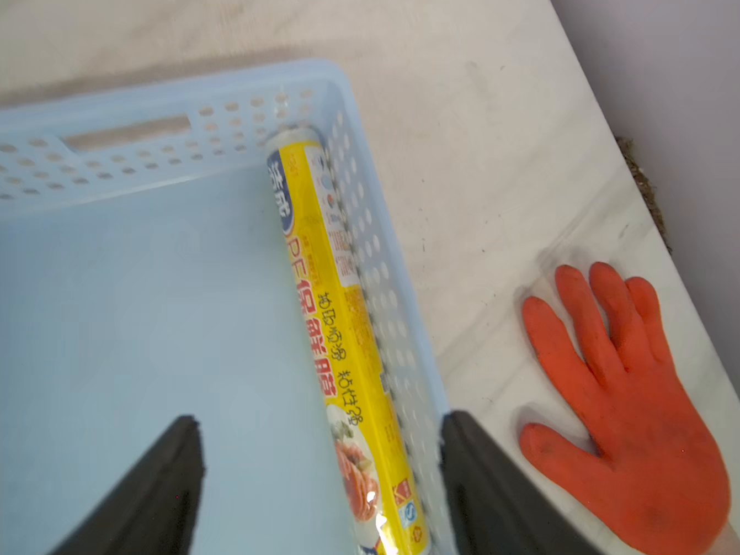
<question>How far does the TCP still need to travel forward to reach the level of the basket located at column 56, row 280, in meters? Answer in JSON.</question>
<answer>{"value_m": 0.135}</answer>
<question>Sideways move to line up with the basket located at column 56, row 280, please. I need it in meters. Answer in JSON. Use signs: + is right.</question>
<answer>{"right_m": -0.173}</answer>
